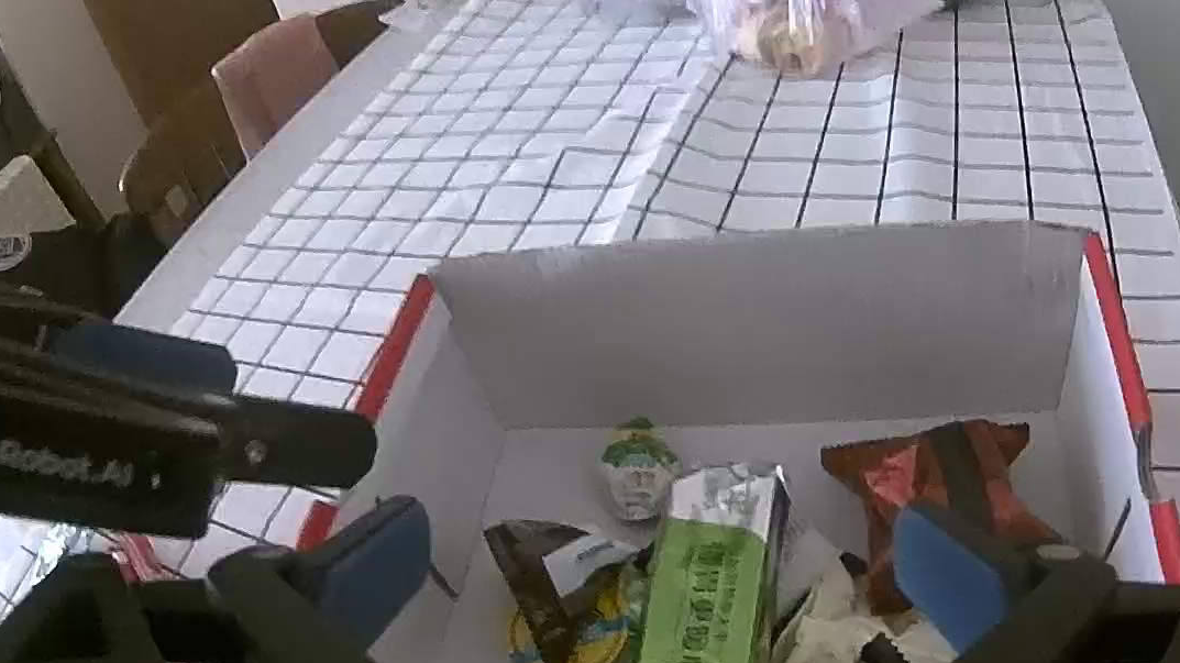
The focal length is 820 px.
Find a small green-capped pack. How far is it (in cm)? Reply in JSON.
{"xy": [635, 466], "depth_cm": 35.7}
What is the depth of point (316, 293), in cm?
53.8
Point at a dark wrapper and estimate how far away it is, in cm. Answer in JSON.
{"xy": [541, 582], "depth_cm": 29.4}
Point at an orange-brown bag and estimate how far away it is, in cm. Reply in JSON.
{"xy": [937, 472], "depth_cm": 26.9}
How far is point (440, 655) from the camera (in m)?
0.321
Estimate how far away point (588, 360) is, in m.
0.367
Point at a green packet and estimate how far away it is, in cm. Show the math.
Position in the image: (706, 604)
Edge pixels: (649, 588), (775, 610)
Apparent span = sqrt((775 - 649)^2 + (610 - 588)^2) = 128 px
Physical span: about 4.7 cm
Distance = focal length * physical span / apparent span = 820 * 4.7 / 128 = 30.1 cm
